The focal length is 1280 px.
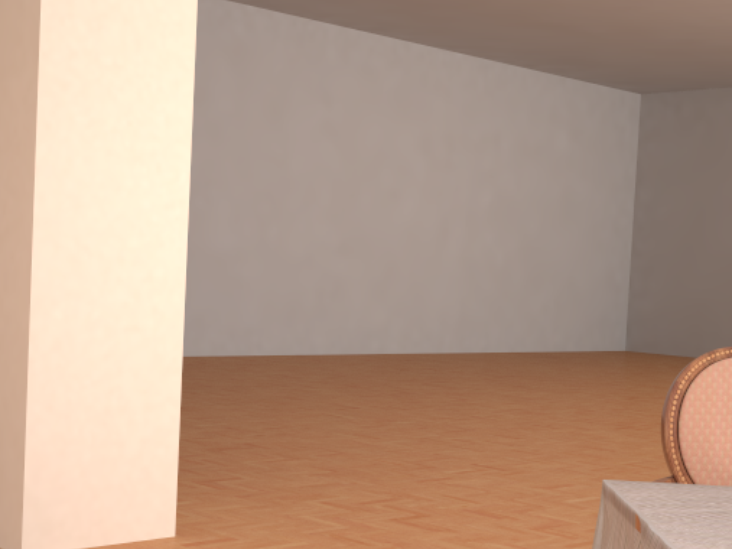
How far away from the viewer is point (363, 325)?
16.2 meters

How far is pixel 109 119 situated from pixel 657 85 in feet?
51.2

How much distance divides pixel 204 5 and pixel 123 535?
34.0 feet

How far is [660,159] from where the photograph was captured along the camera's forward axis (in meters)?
19.8

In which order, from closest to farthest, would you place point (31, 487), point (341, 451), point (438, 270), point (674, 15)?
point (31, 487) → point (341, 451) → point (674, 15) → point (438, 270)

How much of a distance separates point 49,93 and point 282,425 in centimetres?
440

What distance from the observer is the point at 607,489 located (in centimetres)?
245

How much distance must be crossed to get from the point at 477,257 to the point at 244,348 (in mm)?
4170

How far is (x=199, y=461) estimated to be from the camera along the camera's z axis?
6.81m

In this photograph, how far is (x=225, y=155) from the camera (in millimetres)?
14586

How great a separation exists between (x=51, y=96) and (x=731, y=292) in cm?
1575

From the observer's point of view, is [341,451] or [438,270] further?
[438,270]

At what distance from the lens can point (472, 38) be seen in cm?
1609

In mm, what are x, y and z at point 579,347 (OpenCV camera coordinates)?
(3225, 1104, 19310)

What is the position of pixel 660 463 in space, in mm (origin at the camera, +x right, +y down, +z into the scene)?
(1769, 1132, 7647)

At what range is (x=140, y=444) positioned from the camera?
480 centimetres

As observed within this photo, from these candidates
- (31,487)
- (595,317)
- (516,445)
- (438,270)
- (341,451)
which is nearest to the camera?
(31,487)

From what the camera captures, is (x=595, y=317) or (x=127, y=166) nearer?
(x=127, y=166)

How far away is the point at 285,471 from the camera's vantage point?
6.62 metres

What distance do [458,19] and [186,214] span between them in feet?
34.6

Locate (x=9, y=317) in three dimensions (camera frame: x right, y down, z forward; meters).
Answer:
(-1.27, 0.15, 4.57)

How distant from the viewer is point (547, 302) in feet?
61.4

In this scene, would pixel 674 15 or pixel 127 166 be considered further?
pixel 674 15
